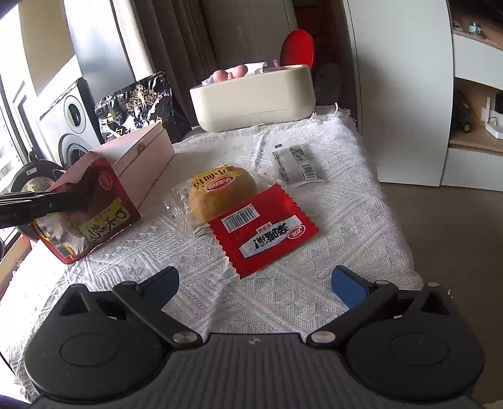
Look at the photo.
Quick one: is the white cloth at (x=289, y=296) closer to the lens than the pink box at (x=138, y=155), or farther? Answer: closer
width of the red packet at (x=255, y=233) more than 10cm? Answer: no
which direction in depth does the red packet travel to get to the pink box at (x=138, y=155): farther from the camera or closer to it? Answer: farther
Imagine someone sliding the pink box at (x=138, y=155) over to the red packet. Right or left, in the image? Answer: right
I'm trying to figure out the layout here. Is the pink box at (x=138, y=155) on the left or the right of the white cloth at (x=289, y=296) in the photo? Answer: left
To land on the red packet, should the white cloth at (x=289, y=296) move up or down on screen? Answer: up
To get the pink box at (x=138, y=155) onto the white cloth at (x=289, y=296), is the required image direction down or up? Answer: down
